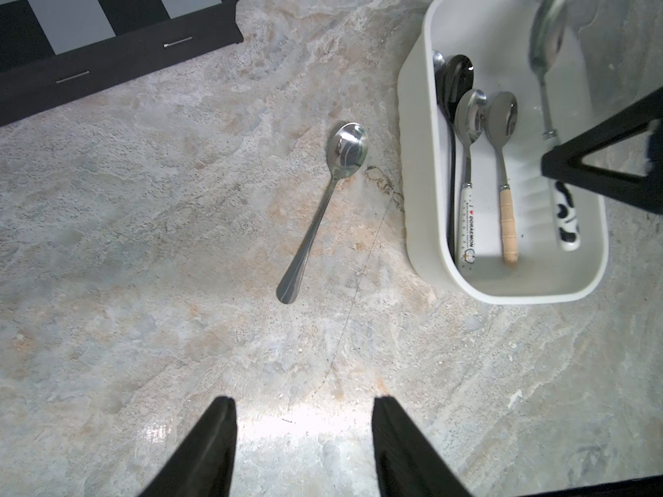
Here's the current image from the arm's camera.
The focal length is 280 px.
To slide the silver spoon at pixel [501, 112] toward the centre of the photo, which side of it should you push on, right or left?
right
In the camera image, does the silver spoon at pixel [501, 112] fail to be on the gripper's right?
no
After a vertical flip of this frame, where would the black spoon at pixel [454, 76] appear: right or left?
right
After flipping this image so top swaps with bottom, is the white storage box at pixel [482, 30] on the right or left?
right
